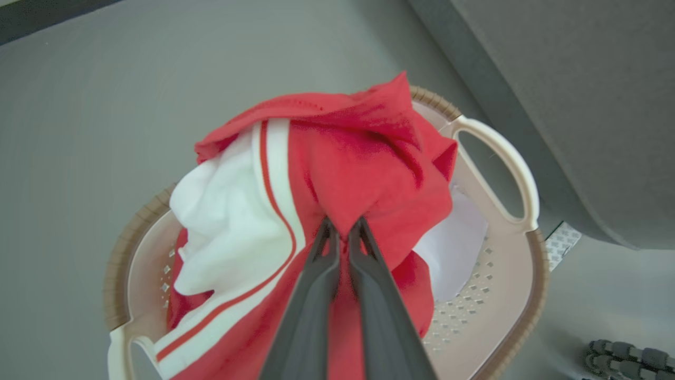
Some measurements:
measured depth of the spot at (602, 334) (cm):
39.9
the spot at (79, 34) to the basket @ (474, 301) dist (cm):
55.0
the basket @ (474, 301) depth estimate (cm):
23.3
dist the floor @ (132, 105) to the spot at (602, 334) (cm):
77.5
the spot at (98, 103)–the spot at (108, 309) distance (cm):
27.5
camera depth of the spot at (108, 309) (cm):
15.1
